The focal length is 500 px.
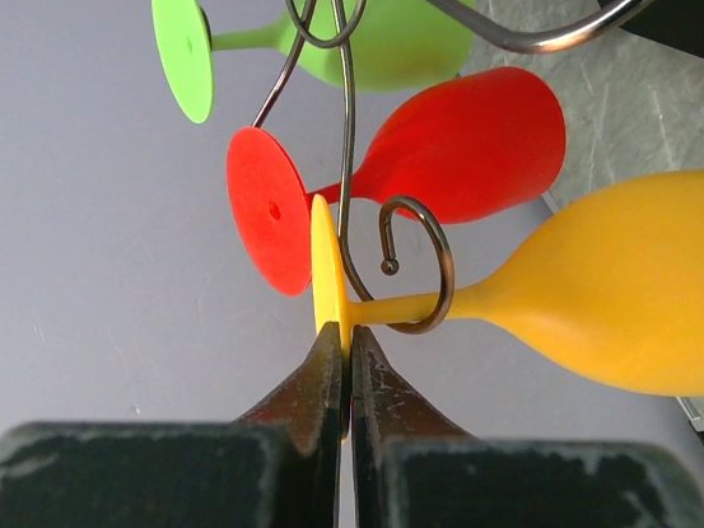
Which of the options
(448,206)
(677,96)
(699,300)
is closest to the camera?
(699,300)

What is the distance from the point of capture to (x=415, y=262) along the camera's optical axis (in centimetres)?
44.8

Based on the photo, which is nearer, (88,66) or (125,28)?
(88,66)

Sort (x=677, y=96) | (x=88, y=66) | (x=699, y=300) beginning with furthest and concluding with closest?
(x=88, y=66) → (x=677, y=96) → (x=699, y=300)

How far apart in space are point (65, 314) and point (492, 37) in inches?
13.04

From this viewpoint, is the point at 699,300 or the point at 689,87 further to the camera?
the point at 689,87

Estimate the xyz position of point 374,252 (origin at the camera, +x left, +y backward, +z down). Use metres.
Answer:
(-0.020, -0.438, -0.010)

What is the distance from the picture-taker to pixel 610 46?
40.4cm

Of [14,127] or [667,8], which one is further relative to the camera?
[14,127]

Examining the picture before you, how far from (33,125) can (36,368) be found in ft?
0.646

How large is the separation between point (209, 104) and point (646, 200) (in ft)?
0.639

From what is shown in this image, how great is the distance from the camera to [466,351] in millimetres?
425

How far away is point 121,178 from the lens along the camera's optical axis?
15.46 inches

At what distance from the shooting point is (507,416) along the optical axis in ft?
1.347

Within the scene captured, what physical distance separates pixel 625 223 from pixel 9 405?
344 mm

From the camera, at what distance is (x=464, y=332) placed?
433 mm

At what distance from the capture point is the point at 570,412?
43.3 cm

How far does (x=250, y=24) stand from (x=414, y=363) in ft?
1.248

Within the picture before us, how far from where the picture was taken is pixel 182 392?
338mm

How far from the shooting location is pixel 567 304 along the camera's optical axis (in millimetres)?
162

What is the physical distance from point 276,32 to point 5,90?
0.268 meters

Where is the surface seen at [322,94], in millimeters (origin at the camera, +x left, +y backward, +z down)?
(29, -502, -170)

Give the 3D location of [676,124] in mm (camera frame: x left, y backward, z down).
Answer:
(-250, -380, -108)
